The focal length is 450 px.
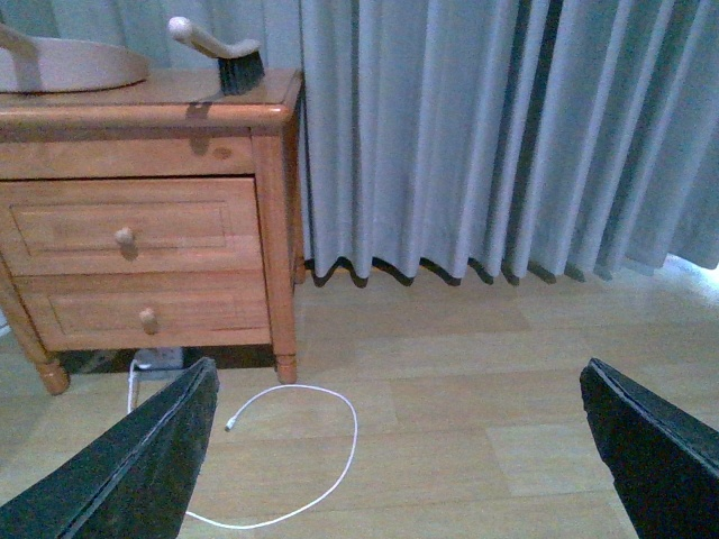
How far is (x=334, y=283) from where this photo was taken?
3.886 ft

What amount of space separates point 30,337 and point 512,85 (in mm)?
978

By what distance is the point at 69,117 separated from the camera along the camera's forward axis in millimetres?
543

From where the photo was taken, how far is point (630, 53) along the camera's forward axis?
0.859 m

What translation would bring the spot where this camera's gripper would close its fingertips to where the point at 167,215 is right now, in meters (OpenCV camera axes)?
(-0.280, -0.108, 0.533)

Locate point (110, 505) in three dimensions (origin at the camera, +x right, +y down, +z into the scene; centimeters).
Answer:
(-3.6, 3.4, 6.5)

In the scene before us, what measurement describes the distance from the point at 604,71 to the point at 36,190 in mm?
979

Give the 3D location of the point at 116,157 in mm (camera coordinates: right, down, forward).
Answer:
(-318, -153, 579)

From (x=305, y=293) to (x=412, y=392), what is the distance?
413 mm

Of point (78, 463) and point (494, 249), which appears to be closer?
point (78, 463)

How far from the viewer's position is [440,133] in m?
0.950

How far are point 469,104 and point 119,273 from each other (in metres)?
0.725

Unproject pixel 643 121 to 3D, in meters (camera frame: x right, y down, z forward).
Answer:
(0.596, -0.323, 0.932)

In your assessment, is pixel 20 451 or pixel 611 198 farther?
pixel 611 198

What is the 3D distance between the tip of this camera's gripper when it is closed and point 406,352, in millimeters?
880

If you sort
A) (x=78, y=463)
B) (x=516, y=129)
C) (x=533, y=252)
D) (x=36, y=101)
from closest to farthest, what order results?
1. (x=78, y=463)
2. (x=36, y=101)
3. (x=516, y=129)
4. (x=533, y=252)

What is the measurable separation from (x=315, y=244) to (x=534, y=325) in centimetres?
54.2

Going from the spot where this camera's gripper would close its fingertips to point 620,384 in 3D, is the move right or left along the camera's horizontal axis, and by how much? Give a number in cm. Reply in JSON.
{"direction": "right", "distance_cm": 4.4}

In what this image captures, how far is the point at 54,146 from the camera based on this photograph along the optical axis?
56.7 centimetres

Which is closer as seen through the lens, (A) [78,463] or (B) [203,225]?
(A) [78,463]

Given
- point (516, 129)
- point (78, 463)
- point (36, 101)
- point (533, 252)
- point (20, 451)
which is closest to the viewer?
point (78, 463)

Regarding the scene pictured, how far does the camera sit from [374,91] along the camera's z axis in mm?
844

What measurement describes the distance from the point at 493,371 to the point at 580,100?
0.578 meters

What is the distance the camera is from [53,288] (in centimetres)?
67.9

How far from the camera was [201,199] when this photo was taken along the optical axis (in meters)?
0.625

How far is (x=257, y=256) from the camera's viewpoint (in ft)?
2.214

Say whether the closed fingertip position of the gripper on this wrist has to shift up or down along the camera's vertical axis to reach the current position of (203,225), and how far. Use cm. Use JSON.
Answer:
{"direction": "up", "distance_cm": 9.4}
